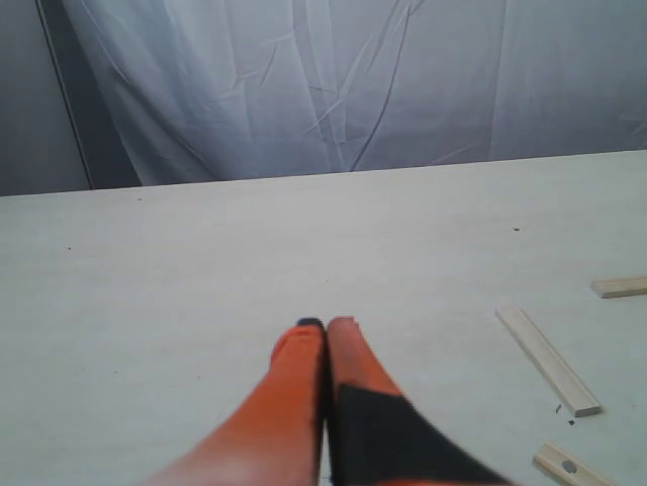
How far forward along the gripper's pointing direction does the plain stick near [548, 359] sit relative to the gripper's fingertips?
Options: 43 cm | 21 cm | 88 cm
-> 21 cm
How much left-right adjustment before the fingers are lined up with the plain stick near [548, 359]?
Options: right: 16 cm | left: 16 cm
-> right: 16 cm
Which direction along the image's vertical axis must the gripper shift to point at the plain stick near [548, 359]?
Options: down | up
-> down
